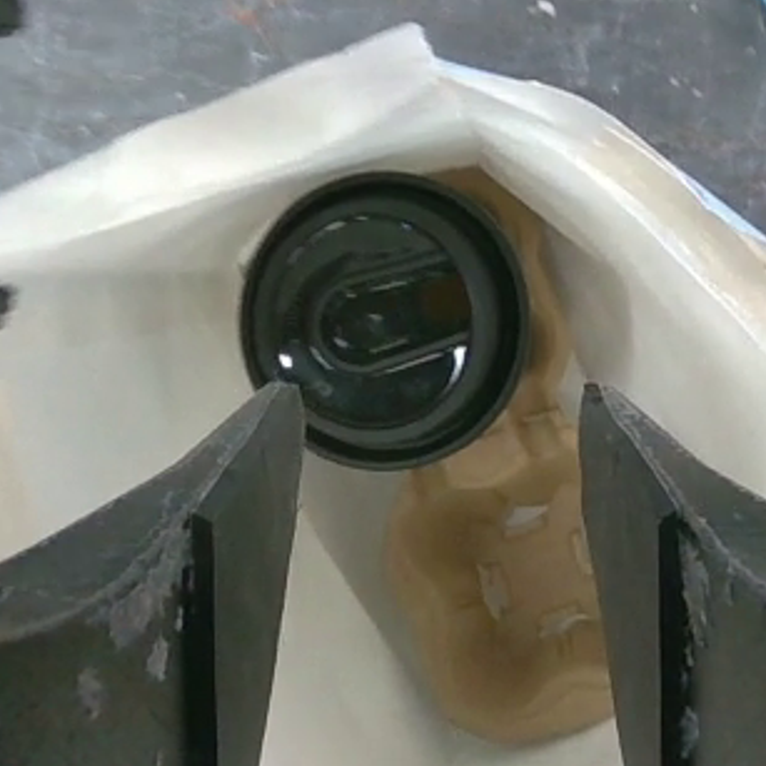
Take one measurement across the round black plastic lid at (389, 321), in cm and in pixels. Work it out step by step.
Real size ≈ 8.5 cm
Edge pixels: (240, 321), (527, 321)
Size in the image = 527 − 240 = 287 px
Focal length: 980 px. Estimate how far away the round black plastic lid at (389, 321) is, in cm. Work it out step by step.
Depth = focal length × real size ÷ size in the image = 980 × 8.5 ÷ 287 = 29.0 cm
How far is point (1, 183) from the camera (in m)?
0.449
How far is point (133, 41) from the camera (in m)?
0.444
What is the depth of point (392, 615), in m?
0.380
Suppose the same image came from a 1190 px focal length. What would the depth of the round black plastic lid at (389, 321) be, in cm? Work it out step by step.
Depth = focal length × real size ÷ size in the image = 1190 × 8.5 ÷ 287 = 35.2 cm
